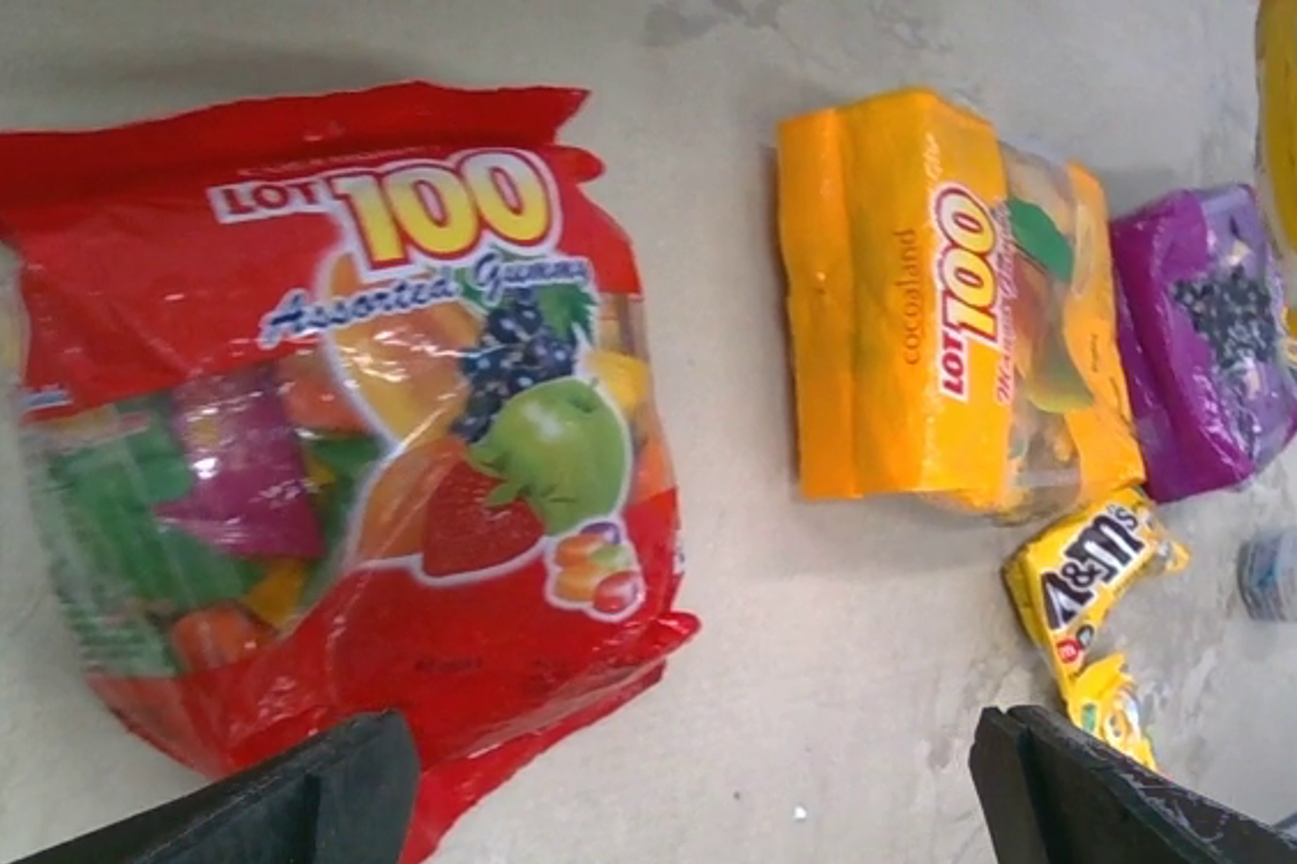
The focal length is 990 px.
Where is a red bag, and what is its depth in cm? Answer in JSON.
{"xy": [319, 321], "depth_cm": 17.9}
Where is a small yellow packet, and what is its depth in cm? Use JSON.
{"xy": [1106, 547], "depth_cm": 44.7}
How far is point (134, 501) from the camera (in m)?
0.175
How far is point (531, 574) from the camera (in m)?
0.226
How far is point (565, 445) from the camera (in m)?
0.215
